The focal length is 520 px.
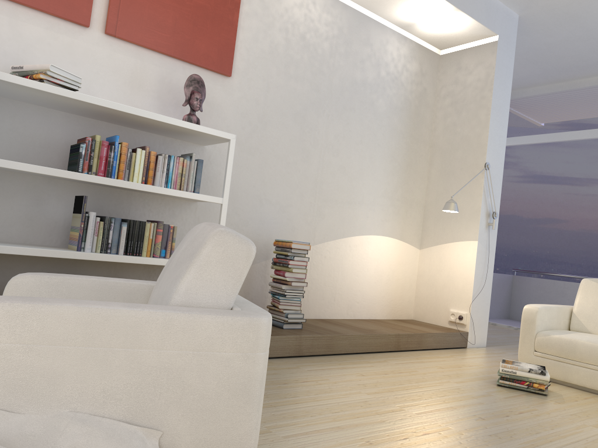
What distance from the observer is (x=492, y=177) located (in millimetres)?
5380

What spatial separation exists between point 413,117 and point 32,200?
3.90 meters

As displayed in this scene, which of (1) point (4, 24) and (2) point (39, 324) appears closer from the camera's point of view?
(2) point (39, 324)

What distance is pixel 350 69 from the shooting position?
5.03 m

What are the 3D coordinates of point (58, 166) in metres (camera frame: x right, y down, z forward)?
(-1.58, -0.38, 3.40)

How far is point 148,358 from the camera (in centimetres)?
148

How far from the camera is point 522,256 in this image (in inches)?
439

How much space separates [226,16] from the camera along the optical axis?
4104 millimetres

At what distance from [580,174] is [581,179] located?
13cm

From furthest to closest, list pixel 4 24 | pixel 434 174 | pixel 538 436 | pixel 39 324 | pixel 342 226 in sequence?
pixel 434 174, pixel 342 226, pixel 4 24, pixel 538 436, pixel 39 324

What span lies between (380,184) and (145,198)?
2530mm

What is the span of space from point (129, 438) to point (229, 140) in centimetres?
257

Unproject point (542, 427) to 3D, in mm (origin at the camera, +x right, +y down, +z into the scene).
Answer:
(1306, 1093, 2780)

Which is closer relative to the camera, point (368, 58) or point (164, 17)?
point (164, 17)

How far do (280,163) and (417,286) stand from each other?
2.28 meters

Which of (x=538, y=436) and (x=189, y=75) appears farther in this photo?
(x=189, y=75)

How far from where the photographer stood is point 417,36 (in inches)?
221

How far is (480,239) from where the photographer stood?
5.29 meters

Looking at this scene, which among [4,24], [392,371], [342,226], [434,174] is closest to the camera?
[4,24]

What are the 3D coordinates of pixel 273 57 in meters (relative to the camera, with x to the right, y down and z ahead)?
(-0.22, -1.43, 4.45)

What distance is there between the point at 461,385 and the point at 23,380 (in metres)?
2.91

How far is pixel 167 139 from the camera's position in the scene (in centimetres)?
388

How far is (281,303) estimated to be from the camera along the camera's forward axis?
411cm
